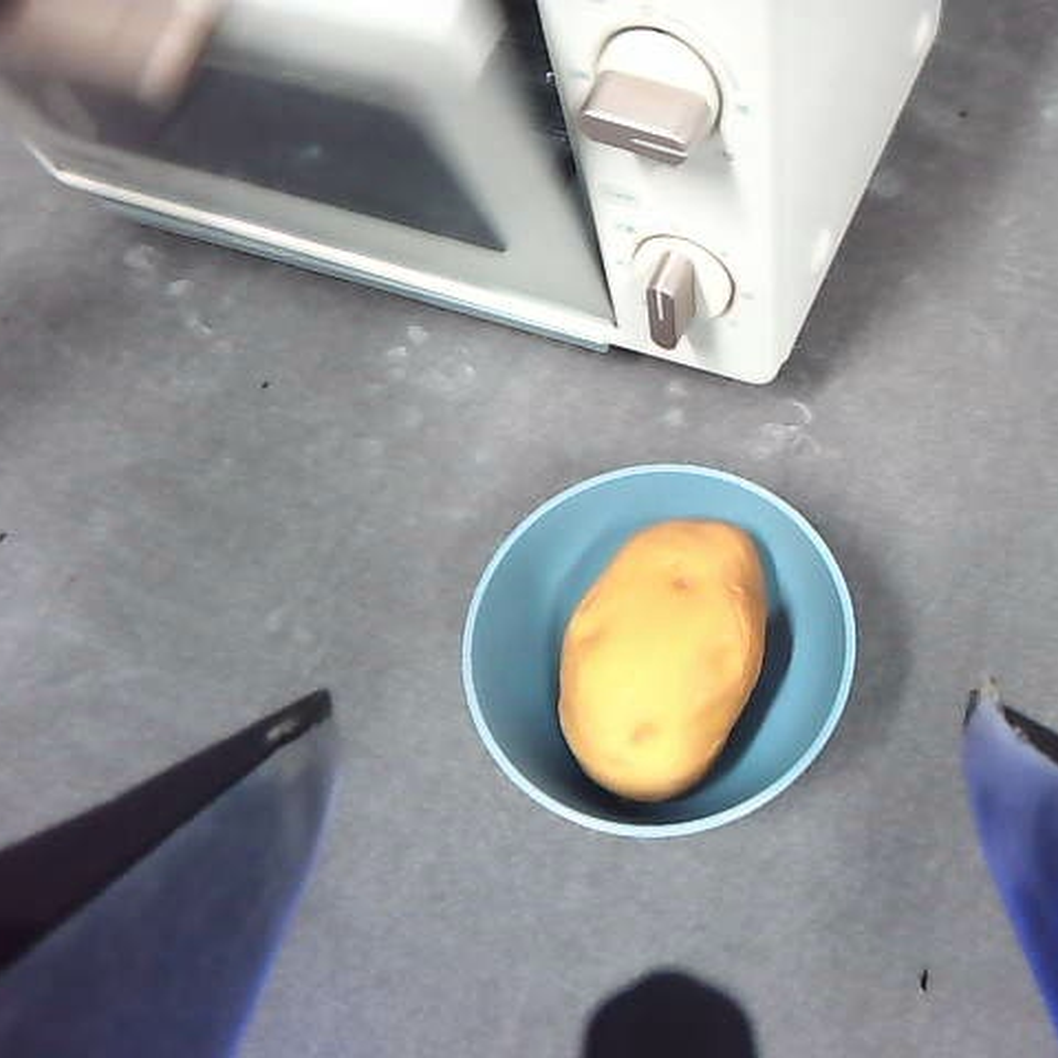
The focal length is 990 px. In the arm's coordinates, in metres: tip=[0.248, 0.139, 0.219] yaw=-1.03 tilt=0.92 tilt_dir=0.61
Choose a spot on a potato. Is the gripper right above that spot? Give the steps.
Potato: at (666, 633)
Going straight down, the gripper lands at: (698, 958)
Error right in the picture ≈ -0.007 m
Error up in the picture ≈ 0.082 m
Picture right, in the arm's axes = (cos(yaw), sin(yaw)) = (cos(-1.03), sin(-1.03)) = (0.515, -0.857)
Picture up, in the arm's axes = (-sin(yaw), cos(yaw)) = (0.857, 0.515)
Move = error right · picture right + error up · picture up = -0.007 · (0.515, -0.857) + 0.082 · (0.857, 0.515) = (0.067, 0.048) m
Goal = tip + move = (0.248, 0.139) + (0.067, 0.048) = (0.315, 0.187) m
Distance to move = √(0.067² + 0.048²) = 0.082 m
Lined up (within 0.02 m)? 0.082 ≥ 0.02, so no
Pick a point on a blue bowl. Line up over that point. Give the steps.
Blue bowl: at (554, 556)
Going straight down, the gripper lands at: (698, 958)
Error right in the picture ≈ -0.047 m
Error up in the picture ≈ 0.123 m
Picture right, in the arm's axes = (cos(yaw), sin(yaw)) = (cos(-1.03), sin(-1.03)) = (0.515, -0.857)
Picture up, in the arm's axes = (-sin(yaw), cos(yaw)) = (0.857, 0.515)
Move = error right · picture right + error up · picture up = -0.047 · (0.515, -0.857) + 0.123 · (0.857, 0.515) = (0.081, 0.104) m
Goal = tip + move = (0.248, 0.139) + (0.081, 0.104) = (0.329, 0.243) m
Distance to move = √(0.081² + 0.104²) = 0.132 m
Lined up to begin with (within 0.02 m)? 0.132 ≥ 0.02, so no
